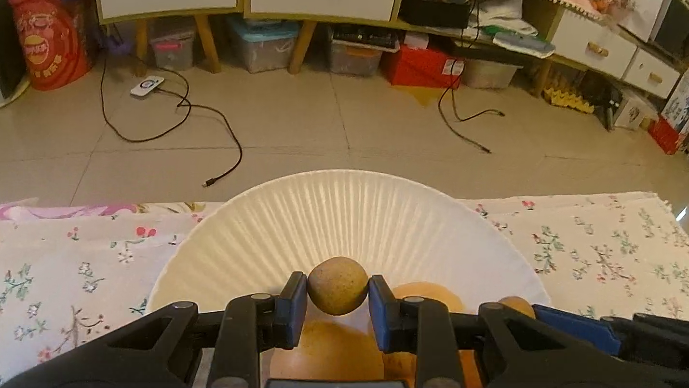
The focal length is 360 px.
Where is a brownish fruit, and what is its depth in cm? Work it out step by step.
Pixel: (338, 287)
Opposite edges: (325, 260), (351, 311)
Apparent size = √((351 - 325)² + (311 - 260)²) = 57 px
Real size ≈ 2.4 cm
Distance from the camera = focal length × real size / apparent size = 360 × 2.4 / 57 = 15.2 cm
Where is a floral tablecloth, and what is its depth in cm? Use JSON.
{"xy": [59, 280], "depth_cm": 17.0}
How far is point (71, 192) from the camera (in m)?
0.590
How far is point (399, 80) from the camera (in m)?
0.988
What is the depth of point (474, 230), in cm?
20.5
